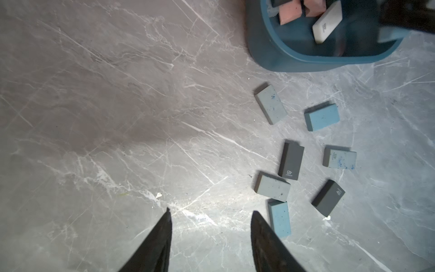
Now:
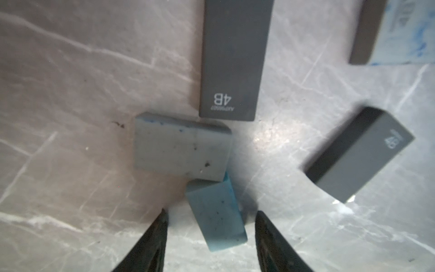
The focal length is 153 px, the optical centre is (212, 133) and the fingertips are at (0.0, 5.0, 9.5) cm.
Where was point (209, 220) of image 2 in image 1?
[278, 220]
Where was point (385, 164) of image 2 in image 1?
[338, 201]
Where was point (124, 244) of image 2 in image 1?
[232, 235]
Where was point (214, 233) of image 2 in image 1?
[279, 227]
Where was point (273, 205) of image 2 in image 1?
[299, 218]
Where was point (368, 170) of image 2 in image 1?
[332, 203]
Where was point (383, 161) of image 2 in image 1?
[337, 200]
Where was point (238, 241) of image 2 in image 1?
[287, 233]
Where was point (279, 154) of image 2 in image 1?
[302, 194]
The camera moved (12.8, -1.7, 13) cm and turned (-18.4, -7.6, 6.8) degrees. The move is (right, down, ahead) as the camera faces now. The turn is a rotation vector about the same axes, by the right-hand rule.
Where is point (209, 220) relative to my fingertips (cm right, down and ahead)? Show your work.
Match in image 1: (278, 220)
Lens distortion: small
Corrected for the turn = (278, 220) rotated by (18.4, 7.6, -6.8) degrees = (301, 158)
Shift in x = 301 - 209 = 92 px
Pixels from centre = 301 - 212 = 89 px
Depth = (focal length · move right - pixels from centre · move ahead) / shift = (153 · 12.8 - 89 · 13) / 92 = (1958.4 - 1157) / 92 = 801.4 / 92 = 8.7 cm
Right of the camera ≈ -0.2 cm
Down from the camera ≈ 4.6 cm
Offset = (right, down, depth) - fingertips = (-0.2, 4.6, 8.7) - (0.0, 5.0, 9.5) = (-0.2, -0.4, -0.8) cm
If I closed now, would that point be between the fingertips? yes
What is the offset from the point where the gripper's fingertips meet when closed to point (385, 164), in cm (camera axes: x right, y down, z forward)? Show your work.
Match in image 1: (338, 201)
Lens distortion: small, but non-square pixels can throw off triangulation
Depth ≈ 7.8 cm
Right of the camera = (x - centre x) · depth / focal length = (385 - 212) · 7.8 / 153 = 8.8 cm
Down from the camera = (y - centre y) · depth / focal length = (164 - 133) · 7.8 / 153 = 1.6 cm
Offset = (right, down, depth) - fingertips = (8.8, 1.6, 7.8) - (0.0, 5.0, 9.5) = (8.8, -3.4, -1.7) cm
If I closed now, would that point be between the fingertips? no
